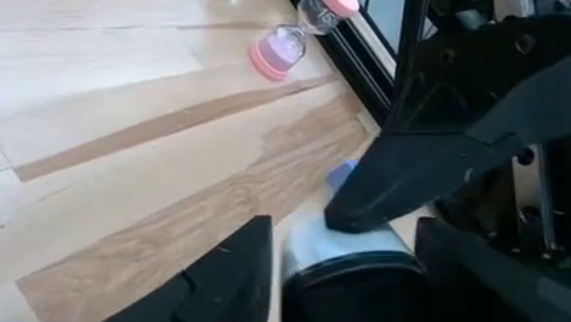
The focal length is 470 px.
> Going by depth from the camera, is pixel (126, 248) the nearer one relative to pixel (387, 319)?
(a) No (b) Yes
a
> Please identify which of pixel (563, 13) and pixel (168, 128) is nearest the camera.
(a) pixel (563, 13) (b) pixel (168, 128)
a
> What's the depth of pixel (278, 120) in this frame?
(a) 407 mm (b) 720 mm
a
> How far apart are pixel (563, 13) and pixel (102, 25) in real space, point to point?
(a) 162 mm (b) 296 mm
b
